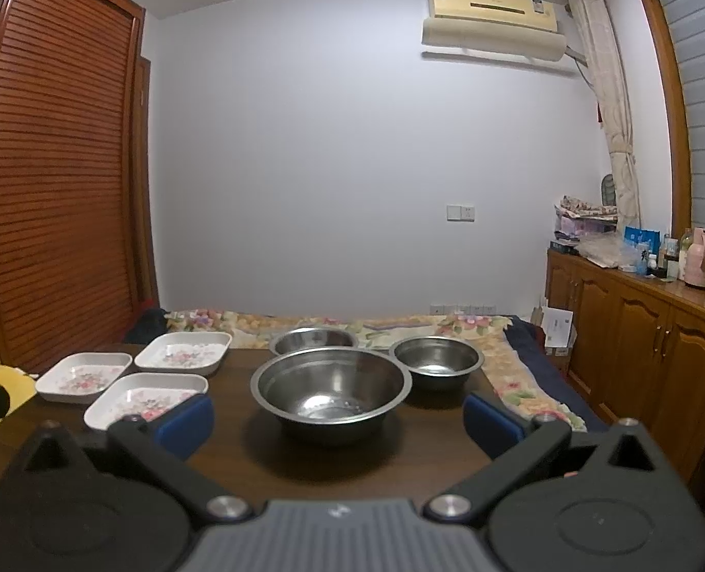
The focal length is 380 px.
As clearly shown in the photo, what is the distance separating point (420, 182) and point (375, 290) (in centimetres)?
70.5

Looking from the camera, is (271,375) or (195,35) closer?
(271,375)

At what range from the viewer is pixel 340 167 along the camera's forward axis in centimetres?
215.8

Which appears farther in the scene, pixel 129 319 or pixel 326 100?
pixel 326 100

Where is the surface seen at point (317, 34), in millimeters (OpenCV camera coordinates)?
(-202, -1573, 1975)

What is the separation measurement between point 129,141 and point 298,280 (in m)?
1.342

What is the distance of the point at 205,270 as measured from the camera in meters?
2.337

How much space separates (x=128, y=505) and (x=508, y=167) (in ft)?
7.852

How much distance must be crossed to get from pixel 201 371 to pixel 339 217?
179.6 centimetres

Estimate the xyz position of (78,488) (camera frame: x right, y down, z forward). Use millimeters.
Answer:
(-49, 36, 48)

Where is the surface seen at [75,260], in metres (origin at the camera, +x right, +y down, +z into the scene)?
(-0.885, -0.095, 0.976)

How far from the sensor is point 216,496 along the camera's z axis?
0.187ft

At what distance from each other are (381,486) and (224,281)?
2.220 m

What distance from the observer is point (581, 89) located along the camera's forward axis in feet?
6.291

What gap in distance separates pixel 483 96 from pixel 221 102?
1619 mm

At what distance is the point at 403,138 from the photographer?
2.099 metres

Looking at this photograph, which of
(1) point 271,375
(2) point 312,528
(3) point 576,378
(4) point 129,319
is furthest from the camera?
(3) point 576,378

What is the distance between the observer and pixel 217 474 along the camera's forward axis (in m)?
0.314

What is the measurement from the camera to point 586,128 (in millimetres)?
1975

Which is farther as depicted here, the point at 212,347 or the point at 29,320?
the point at 29,320

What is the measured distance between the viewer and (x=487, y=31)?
1.728 m

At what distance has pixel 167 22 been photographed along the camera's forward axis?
1.975m

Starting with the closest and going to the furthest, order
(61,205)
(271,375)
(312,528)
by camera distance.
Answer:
(312,528) < (271,375) < (61,205)
